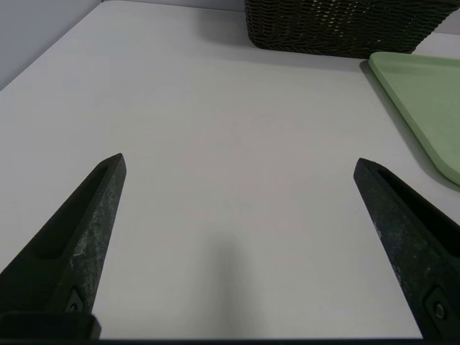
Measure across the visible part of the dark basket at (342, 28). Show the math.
Physical size ≈ 24.1 cm
Edges: (247, 29), (434, 29)
Apparent size = 434 - 247 = 187 px
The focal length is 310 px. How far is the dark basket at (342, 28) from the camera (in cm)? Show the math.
Depth = focal length * physical size / apparent size = 310 * 24.1 / 187 = 40.0 cm
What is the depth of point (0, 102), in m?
0.31
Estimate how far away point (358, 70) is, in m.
0.42
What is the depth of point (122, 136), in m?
0.28
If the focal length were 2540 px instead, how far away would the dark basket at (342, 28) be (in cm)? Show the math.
Depth = focal length * physical size / apparent size = 2540 * 24.1 / 187 = 327.3 cm
